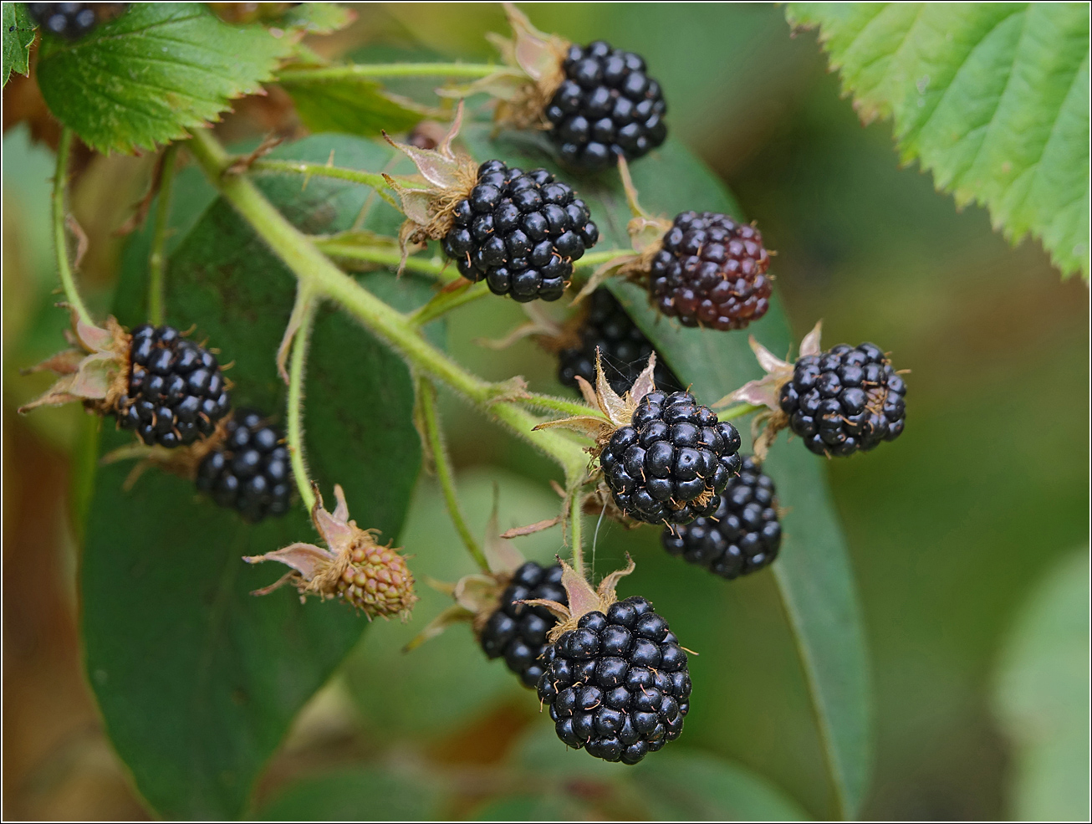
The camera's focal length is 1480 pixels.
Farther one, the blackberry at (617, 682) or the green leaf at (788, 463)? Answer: The green leaf.
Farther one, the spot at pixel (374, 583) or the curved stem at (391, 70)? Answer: The curved stem at (391, 70).
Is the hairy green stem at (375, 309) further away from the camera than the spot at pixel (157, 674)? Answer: No.
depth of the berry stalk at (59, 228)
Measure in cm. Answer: 18cm.
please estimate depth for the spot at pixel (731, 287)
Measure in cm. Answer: 18cm.
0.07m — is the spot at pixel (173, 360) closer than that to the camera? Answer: No.
